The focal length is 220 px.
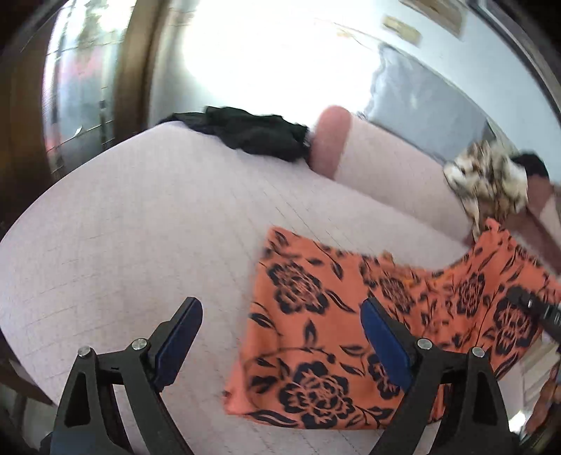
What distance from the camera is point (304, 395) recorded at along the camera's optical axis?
15.3 centimetres

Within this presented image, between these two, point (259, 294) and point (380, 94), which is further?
point (380, 94)

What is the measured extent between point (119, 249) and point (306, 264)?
0.25 m

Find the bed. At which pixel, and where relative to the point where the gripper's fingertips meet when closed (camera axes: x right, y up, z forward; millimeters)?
(140, 228), offset (-197, 52, 129)

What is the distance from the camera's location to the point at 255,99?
801mm

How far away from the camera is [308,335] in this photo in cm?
19.8

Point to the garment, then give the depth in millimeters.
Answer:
[315,333], 202 millimeters

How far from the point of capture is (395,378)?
6.4cm

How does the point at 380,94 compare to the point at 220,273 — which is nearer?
the point at 220,273

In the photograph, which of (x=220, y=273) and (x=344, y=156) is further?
(x=344, y=156)

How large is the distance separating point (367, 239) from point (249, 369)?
0.35 m

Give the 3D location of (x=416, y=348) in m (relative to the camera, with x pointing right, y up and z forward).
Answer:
(0.052, -0.042, 0.063)

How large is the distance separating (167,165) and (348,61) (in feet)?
2.61

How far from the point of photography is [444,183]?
0.59 meters

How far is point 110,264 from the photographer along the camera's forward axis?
20.0 cm

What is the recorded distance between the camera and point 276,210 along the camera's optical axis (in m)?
0.39

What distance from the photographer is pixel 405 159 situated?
59.1 cm

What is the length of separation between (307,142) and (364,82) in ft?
1.37

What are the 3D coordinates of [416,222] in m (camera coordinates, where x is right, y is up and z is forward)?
(0.448, 0.058, 0.604)
